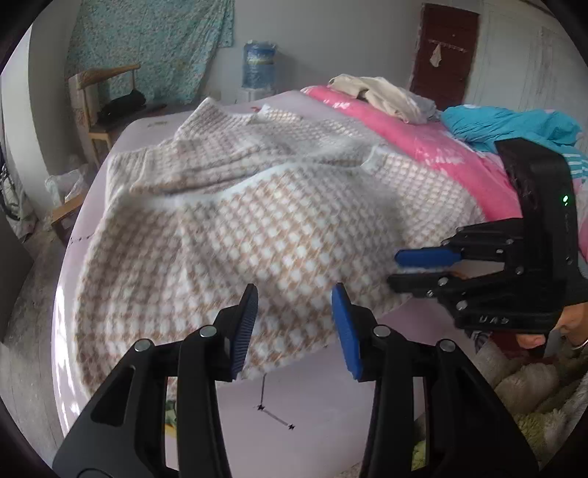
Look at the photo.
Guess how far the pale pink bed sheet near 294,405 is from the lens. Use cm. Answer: Around 11.8 cm
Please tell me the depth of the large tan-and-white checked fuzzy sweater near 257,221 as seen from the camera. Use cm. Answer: Around 18.7 cm
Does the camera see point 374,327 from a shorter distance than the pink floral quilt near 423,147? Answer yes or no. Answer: Yes
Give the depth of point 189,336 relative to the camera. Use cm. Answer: Around 7.1 cm
